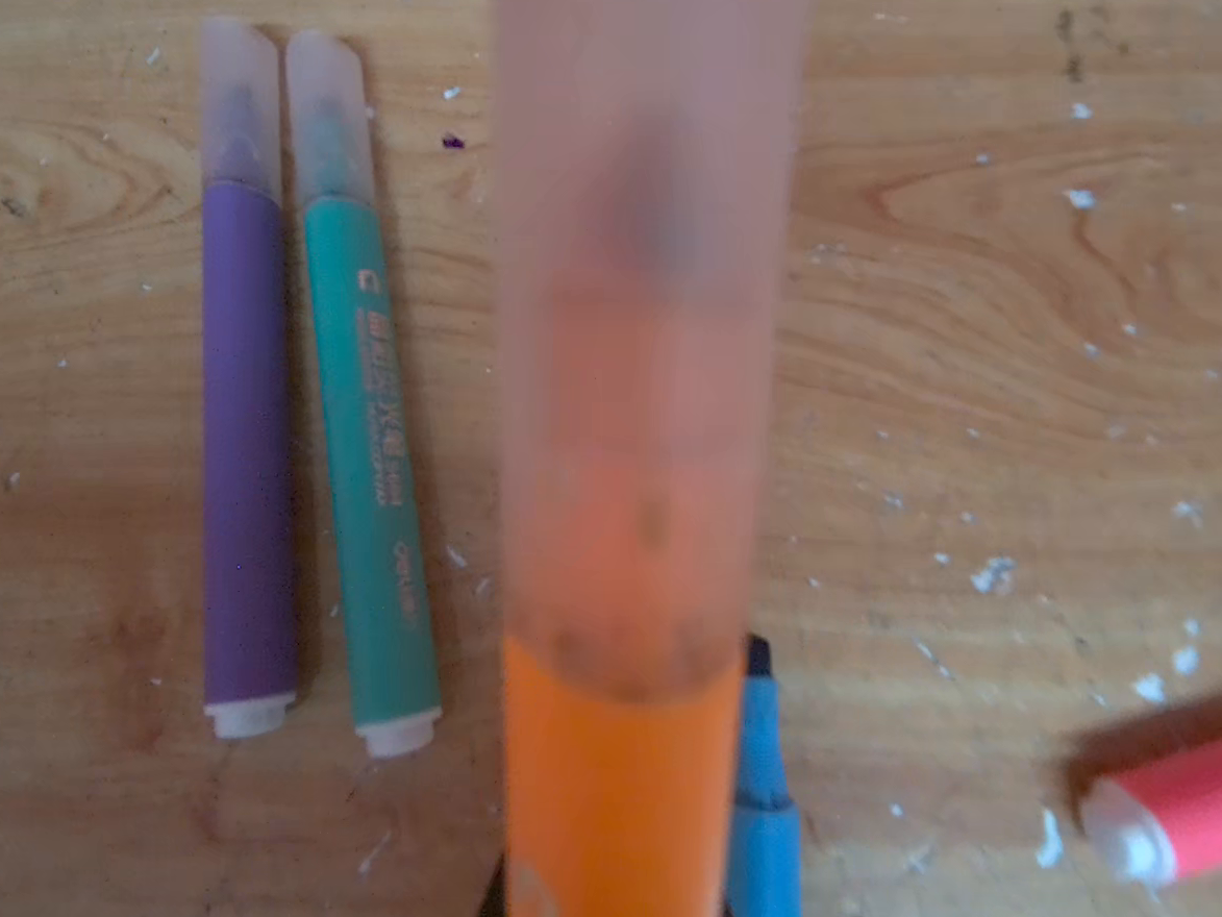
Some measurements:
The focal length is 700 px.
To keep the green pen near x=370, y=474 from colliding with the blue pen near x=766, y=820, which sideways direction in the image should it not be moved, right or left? right
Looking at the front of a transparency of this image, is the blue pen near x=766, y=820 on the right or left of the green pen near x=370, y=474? right
